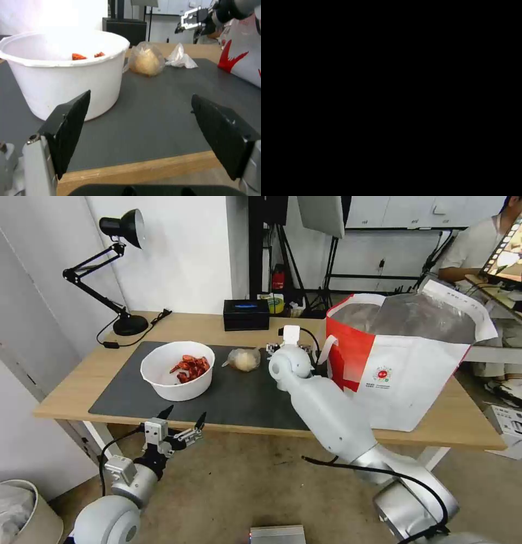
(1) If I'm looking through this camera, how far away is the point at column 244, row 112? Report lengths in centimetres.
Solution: 29.2
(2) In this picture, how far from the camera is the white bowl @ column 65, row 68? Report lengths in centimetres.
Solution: 17.2
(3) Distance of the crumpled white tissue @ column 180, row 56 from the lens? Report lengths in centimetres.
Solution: 47.3
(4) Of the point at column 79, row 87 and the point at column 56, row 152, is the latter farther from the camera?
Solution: No.
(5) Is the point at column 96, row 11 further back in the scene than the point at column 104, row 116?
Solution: Yes.
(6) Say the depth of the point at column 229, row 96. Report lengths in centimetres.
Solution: 34.3
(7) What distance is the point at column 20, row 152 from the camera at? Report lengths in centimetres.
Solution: 17.9
